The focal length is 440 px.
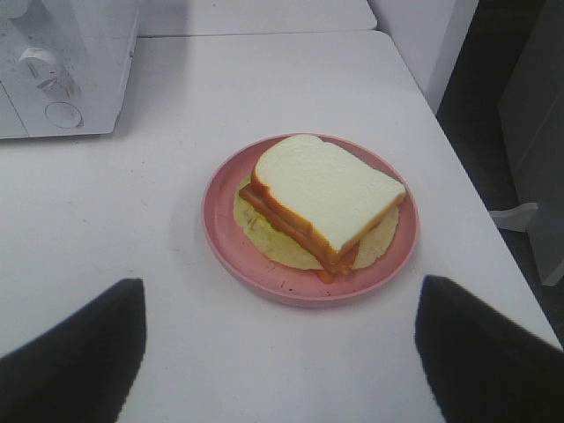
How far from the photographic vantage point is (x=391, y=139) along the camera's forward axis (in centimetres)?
54.1

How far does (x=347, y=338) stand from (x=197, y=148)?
27.7 cm

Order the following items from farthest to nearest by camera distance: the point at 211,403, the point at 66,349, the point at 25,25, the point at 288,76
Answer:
the point at 288,76
the point at 25,25
the point at 211,403
the point at 66,349

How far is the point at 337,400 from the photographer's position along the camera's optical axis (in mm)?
336

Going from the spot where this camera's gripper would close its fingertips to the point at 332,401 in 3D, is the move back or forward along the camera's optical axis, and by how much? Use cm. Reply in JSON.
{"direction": "forward", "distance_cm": 21.5}

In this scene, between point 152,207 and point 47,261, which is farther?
point 152,207

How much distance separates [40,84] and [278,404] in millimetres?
368

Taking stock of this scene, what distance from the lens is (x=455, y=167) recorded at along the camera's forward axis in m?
0.512

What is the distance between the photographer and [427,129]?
0.556m

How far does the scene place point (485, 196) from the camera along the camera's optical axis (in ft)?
4.321

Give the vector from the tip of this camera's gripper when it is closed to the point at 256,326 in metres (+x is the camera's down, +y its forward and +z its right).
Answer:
(0.080, 0.253, -0.021)

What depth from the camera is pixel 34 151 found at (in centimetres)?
50.9

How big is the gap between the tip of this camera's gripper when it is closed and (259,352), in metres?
0.259

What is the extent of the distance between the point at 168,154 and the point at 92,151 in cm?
8.7

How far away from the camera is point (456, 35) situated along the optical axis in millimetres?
539

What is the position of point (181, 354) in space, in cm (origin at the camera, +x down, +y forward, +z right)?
(12.9, 35.7, -8.1)

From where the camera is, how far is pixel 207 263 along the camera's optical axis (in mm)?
415

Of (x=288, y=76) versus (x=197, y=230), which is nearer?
(x=197, y=230)

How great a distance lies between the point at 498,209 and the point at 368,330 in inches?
42.24

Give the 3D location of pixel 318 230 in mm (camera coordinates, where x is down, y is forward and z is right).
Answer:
(31, 380, 32)

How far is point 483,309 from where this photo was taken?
0.098 metres

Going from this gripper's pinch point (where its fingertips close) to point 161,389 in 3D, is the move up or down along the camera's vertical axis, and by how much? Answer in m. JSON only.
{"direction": "down", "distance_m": 0.117}

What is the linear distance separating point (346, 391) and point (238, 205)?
0.191 meters

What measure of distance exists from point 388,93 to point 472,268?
0.280m

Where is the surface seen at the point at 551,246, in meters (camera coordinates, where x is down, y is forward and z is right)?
(0.124, 1.071, 0.649)

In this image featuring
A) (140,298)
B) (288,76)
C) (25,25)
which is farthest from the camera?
(288,76)

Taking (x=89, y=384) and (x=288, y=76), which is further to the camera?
(x=288, y=76)
